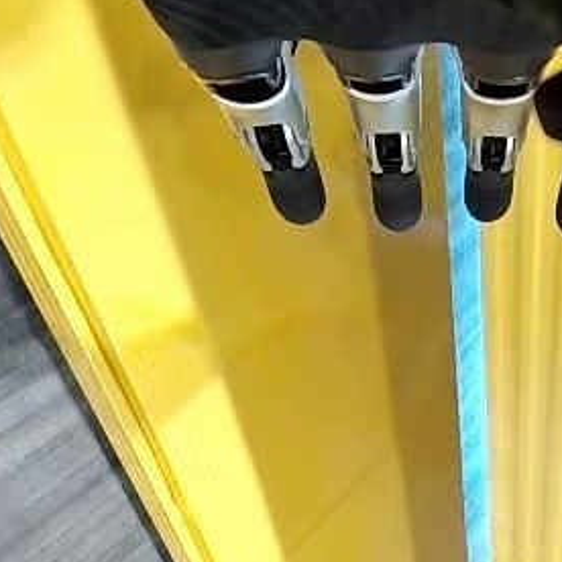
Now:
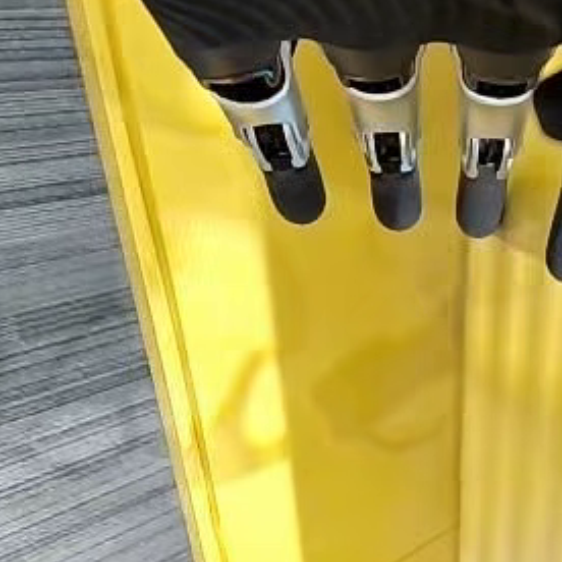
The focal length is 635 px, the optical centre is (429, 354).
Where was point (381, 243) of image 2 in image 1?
hidden
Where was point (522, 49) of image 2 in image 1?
on the gripper
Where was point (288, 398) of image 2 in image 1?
[221, 366]
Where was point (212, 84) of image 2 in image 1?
on the gripper
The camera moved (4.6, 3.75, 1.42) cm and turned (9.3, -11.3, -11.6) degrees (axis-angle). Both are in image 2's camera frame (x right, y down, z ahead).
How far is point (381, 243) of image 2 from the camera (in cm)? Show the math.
Same point in image 1: hidden, so can't triangulate
Estimated depth ≈ 56.0 cm
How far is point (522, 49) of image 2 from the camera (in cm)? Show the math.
Same point in image 1: it moves with the camera, so can't triangulate
Estimated depth ≈ 9.8 cm
